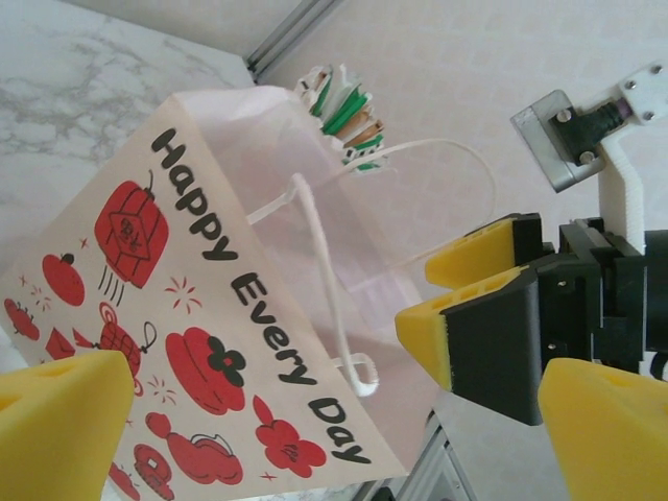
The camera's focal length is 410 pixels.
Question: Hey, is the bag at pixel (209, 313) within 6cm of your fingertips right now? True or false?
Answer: false

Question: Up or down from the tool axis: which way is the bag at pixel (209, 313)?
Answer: down

